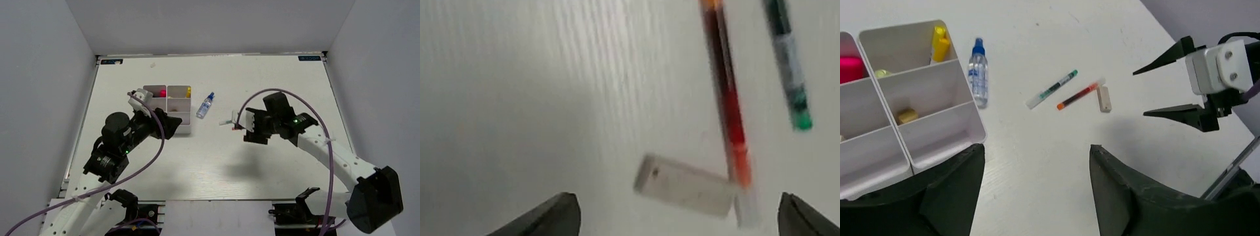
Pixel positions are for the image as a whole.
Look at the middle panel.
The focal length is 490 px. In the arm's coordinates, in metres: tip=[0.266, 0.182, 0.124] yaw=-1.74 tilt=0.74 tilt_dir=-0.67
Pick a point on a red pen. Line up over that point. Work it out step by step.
Red pen: pixel (723, 86)
Where the gripper would land: (595, 129)
Gap right in the picture: about 0.071 m
Gap up in the picture: about 0.020 m
Picture right, in the arm's axes = (cos(yaw), sin(yaw)) = (cos(-1.74), sin(-1.74)) = (-0.168, -0.986)
Picture up, in the arm's axes = (-sin(yaw), cos(yaw)) = (0.986, -0.168)
Move = gap right * picture right + gap up * picture up = 0.071 * (-0.168, -0.986) + 0.020 * (0.986, -0.168) = (0.008, -0.073) m
New position = tip + move = (0.266, 0.182) + (0.008, -0.073) = (0.274, 0.109) m
Length of the move = sqrt(0.008^2 + (-0.073)^2) = 0.073 m
Lined up before moving (within 0.02 m)? 0.073 >= 0.02, so no
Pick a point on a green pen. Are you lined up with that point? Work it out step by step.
Green pen: pixel (776, 5)
Where the gripper would land: (595, 129)
Gap right in the picture: about 0.100 m
Gap up in the picture: about 0.064 m
Picture right, in the arm's axes = (cos(yaw), sin(yaw)) = (cos(-1.74), sin(-1.74)) = (-0.168, -0.986)
Picture up, in the arm's axes = (-sin(yaw), cos(yaw)) = (0.986, -0.168)
Move = gap right * picture right + gap up * picture up = 0.100 * (-0.168, -0.986) + 0.064 * (0.986, -0.168) = (0.046, -0.109) m
New position = tip + move = (0.266, 0.182) + (0.046, -0.109) = (0.312, 0.073) m
Length of the move = sqrt(0.046^2 + (-0.109)^2) = 0.118 m
Lined up (within 0.02 m)? 0.118 >= 0.02, so no
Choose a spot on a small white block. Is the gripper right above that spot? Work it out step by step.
Small white block: pixel (687, 188)
Where the gripper would land: (595, 129)
Gap right in the picture: about 0.048 m
Gap up in the picture: about -0.035 m
Picture right, in the arm's axes = (cos(yaw), sin(yaw)) = (cos(-1.74), sin(-1.74)) = (-0.168, -0.986)
Picture up, in the arm's axes = (-sin(yaw), cos(yaw)) = (0.986, -0.168)
Move = gap right * picture right + gap up * picture up = 0.048 * (-0.168, -0.986) + (-0.035) * (0.986, -0.168) = (-0.043, -0.041) m
New position = tip + move = (0.266, 0.182) + (-0.043, -0.041) = (0.223, 0.141) m
Length of the move = sqrt((-0.043)^2 + (-0.041)^2) = 0.059 m
Lined up (within 0.02 m)? 0.059 >= 0.02, so no
